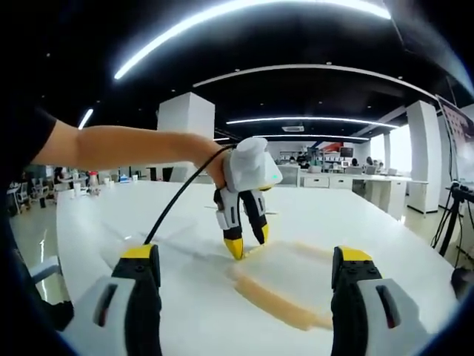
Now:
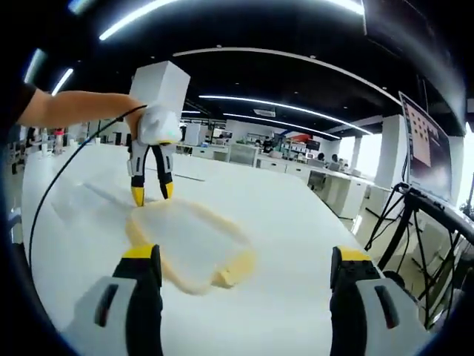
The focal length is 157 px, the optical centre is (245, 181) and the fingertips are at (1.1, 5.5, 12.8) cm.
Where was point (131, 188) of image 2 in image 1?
[225, 241]
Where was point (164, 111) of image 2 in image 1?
[262, 154]
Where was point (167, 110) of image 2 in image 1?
[263, 152]
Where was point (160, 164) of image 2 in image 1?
[252, 207]
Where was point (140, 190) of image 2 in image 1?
[239, 242]
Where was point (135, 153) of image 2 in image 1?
[228, 202]
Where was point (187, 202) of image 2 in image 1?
[288, 243]
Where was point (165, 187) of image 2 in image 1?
[261, 231]
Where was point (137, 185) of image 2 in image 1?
[234, 237]
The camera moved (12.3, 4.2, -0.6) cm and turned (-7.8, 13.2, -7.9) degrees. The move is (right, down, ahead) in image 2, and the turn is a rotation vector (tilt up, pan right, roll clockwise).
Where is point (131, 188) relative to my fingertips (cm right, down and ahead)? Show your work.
Match in image 1: (225, 241)
Lens distortion: too large to triangulate
Depth by eye ≈ 24.3 cm
Right of the camera ≈ -21.9 cm
Down from the camera ≈ 1.4 cm
From the fingertips = (right, down, depth) - fingertips = (-21.9, 1.4, 24.3) - (1.1, 5.5, 12.8) = (-23.0, -4.1, 11.5) cm
Would the fingertips close on that exact spot? no
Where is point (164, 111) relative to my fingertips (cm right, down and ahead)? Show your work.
Match in image 1: (262, 154)
Lens distortion: too large to triangulate
Depth by eye ≈ 21.6 cm
Right of the camera ≈ -13.5 cm
Down from the camera ≈ -11.5 cm
From the fingertips = (right, down, depth) - fingertips = (-13.5, -11.5, 21.6) - (1.1, 5.5, 12.8) = (-14.6, -17.0, 8.8) cm
Would the fingertips close on that exact spot? no
